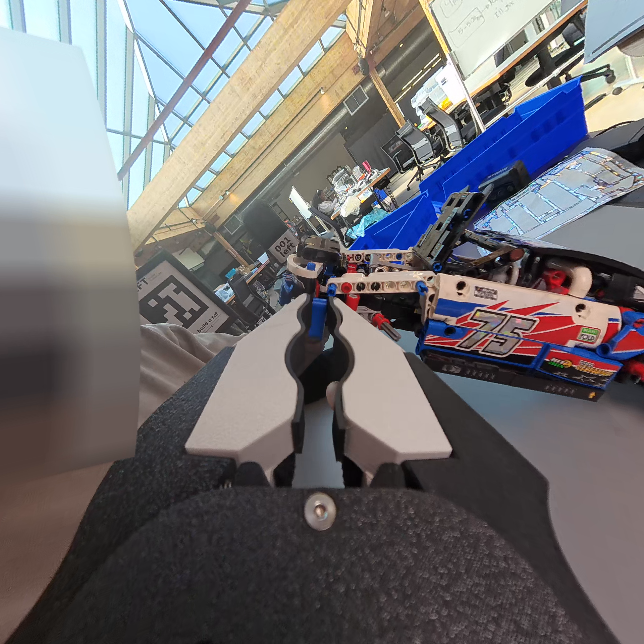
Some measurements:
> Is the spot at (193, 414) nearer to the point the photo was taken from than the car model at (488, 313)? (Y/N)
Y
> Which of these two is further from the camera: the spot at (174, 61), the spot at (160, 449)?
The spot at (174, 61) is further.
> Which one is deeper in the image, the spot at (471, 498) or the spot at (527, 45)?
The spot at (527, 45).
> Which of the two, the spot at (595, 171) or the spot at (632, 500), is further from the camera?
the spot at (595, 171)
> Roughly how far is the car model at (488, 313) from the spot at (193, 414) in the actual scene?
Around 146 mm, point to point.
